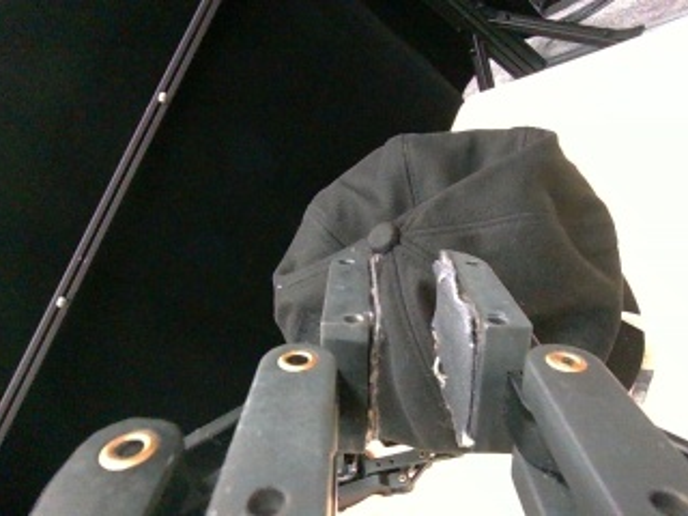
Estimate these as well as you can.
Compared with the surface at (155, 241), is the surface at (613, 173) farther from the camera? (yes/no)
no
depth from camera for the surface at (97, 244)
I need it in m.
1.057 m
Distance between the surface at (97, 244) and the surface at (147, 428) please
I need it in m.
1.124 m
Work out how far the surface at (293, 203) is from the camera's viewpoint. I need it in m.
1.271 m
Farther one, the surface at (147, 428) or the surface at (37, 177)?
the surface at (37, 177)
